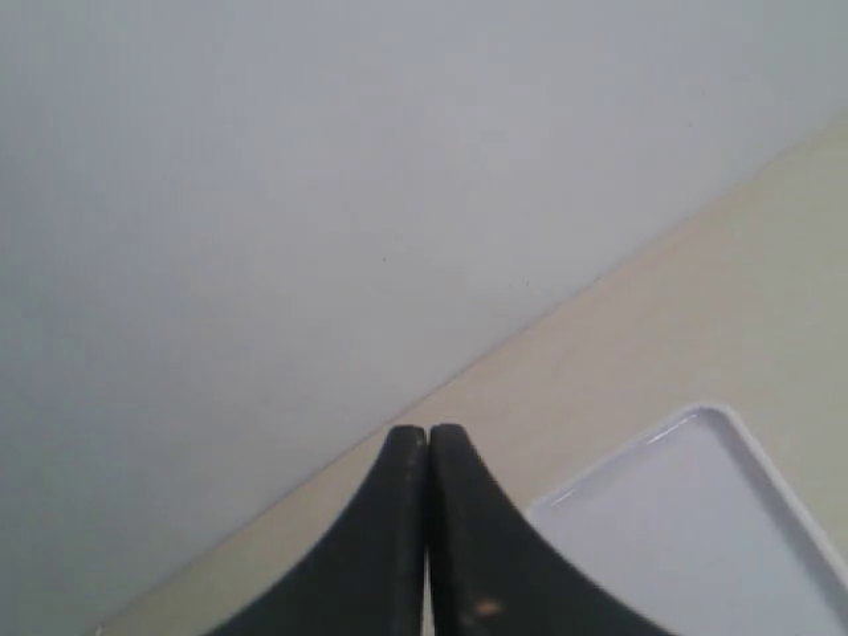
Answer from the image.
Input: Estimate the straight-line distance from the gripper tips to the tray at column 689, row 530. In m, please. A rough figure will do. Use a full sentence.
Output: Right now, the tray at column 689, row 530 is 0.35 m from the gripper tips.
